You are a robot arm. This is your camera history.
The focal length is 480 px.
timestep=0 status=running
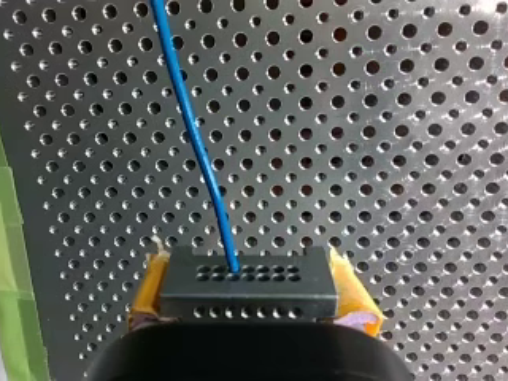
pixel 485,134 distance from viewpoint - 31 cm.
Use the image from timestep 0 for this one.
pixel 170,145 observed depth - 33 cm.
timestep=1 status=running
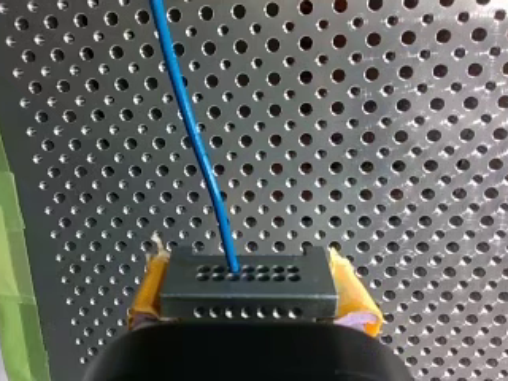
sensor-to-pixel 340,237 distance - 34 cm.
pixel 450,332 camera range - 36 cm.
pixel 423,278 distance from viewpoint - 35 cm.
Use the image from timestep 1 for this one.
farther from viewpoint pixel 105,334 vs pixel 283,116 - Pixel 105,334.
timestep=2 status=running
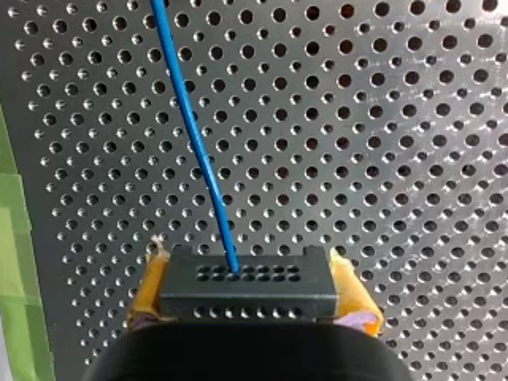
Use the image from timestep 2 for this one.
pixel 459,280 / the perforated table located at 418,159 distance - 10 cm.
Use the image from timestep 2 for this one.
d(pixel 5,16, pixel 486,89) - 31 cm.
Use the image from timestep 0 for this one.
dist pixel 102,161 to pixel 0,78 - 8 cm.
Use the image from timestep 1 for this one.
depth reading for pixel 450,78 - 30 cm.
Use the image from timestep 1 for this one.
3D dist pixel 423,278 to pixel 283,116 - 16 cm.
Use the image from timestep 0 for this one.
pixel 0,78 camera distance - 32 cm.
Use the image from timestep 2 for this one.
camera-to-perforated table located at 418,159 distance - 32 cm.
